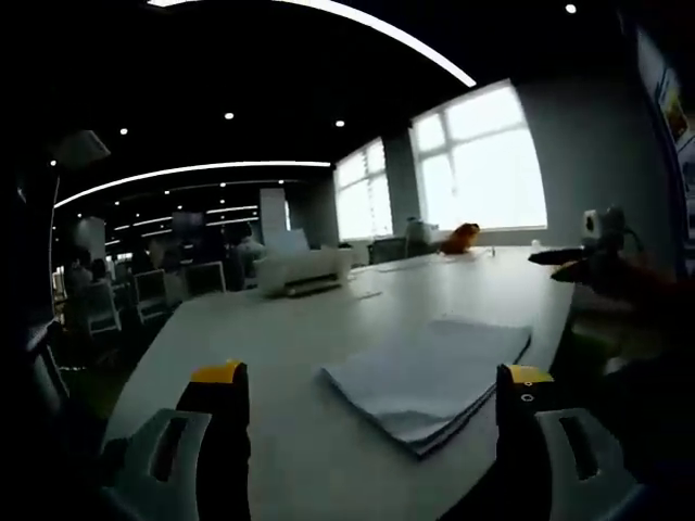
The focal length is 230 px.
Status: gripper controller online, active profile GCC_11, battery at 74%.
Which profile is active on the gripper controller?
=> Profile GCC_11
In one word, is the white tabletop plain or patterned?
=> Plain
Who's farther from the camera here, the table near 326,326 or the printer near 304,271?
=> The printer.
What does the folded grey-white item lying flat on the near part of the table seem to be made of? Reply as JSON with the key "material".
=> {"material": "cloth"}
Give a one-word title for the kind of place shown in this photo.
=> Office
